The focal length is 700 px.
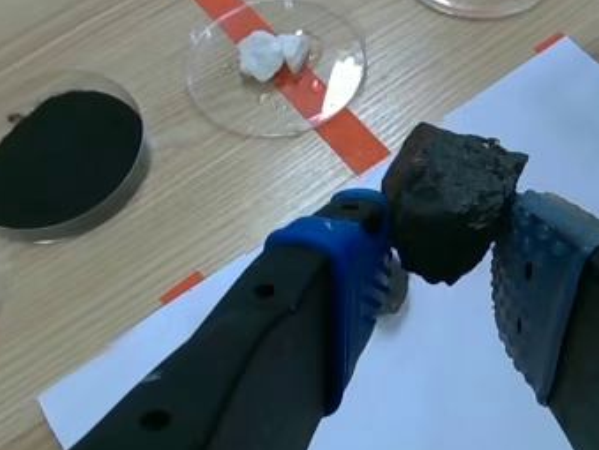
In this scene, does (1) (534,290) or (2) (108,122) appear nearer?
(1) (534,290)

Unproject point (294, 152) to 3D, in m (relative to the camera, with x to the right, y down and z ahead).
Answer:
(-0.002, -0.034, 0.328)

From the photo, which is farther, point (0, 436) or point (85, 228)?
point (85, 228)

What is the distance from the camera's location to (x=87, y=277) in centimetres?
30.9

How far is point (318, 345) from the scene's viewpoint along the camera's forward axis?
4.47 inches

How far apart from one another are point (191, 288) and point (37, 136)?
0.12 meters

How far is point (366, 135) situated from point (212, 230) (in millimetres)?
85

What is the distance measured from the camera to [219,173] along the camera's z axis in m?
0.33

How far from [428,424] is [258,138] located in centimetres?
15.4

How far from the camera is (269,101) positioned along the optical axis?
0.34m

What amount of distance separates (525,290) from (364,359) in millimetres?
165

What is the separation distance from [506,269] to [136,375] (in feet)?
0.64

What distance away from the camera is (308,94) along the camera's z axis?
34.3cm

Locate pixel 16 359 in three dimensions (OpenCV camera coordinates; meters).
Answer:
(-0.114, 0.055, 0.295)

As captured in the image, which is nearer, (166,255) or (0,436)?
(0,436)

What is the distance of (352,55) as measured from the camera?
352mm

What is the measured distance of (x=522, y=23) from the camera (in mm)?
352

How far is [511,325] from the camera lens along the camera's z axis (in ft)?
0.42

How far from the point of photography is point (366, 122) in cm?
33.2

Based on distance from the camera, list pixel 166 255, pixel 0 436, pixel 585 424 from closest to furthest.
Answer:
pixel 585 424, pixel 0 436, pixel 166 255

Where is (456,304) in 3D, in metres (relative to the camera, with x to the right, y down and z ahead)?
(0.065, 0.033, 0.283)

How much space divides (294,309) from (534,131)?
252 mm

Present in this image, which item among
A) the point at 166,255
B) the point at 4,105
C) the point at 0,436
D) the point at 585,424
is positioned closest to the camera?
the point at 585,424
